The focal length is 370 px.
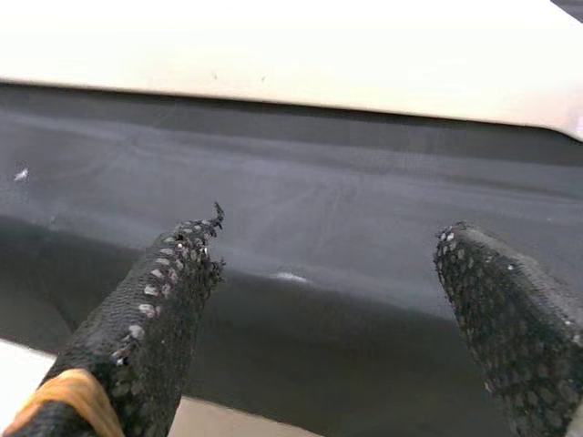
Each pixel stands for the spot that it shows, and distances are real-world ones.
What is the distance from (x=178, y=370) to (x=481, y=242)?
6.9 centimetres

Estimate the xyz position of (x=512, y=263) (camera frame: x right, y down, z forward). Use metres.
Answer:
(0.043, 0.009, 0.071)

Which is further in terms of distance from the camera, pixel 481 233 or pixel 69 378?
pixel 481 233

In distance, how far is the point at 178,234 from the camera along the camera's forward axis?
0.283ft

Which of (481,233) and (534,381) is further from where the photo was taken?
(481,233)

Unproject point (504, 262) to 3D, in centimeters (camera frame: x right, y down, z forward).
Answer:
(4.2, 0.9, 7.2)

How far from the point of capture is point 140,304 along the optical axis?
2.44 inches

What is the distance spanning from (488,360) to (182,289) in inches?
2.52

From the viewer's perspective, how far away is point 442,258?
0.10 meters

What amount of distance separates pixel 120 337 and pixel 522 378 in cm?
6.7

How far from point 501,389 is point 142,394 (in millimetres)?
66

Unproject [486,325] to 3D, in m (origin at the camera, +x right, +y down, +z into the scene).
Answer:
(0.039, 0.022, 0.074)

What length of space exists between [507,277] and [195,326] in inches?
2.55

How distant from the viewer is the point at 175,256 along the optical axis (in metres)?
0.08

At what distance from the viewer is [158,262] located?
0.238 feet

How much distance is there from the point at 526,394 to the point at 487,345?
0.01 meters

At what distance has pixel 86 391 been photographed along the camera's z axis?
5.1cm

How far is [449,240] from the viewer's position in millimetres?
92

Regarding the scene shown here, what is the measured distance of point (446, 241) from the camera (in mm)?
94

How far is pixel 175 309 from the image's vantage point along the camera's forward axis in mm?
70
